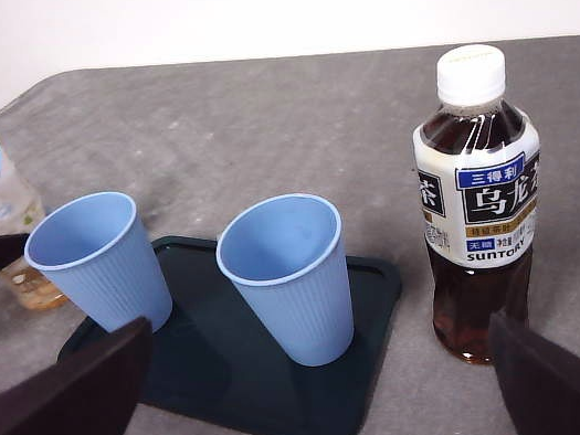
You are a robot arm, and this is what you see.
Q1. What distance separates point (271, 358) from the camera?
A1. Roughly 0.379 m.

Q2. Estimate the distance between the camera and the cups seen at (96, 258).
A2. Roughly 0.354 m.

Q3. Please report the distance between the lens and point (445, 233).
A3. Roughly 0.267 m.

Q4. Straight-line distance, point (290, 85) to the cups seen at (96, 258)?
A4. Roughly 0.441 m.

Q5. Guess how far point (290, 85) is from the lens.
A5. Roughly 0.713 m.

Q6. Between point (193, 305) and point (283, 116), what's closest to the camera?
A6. Point (193, 305).

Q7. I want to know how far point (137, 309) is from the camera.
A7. Roughly 0.403 m.

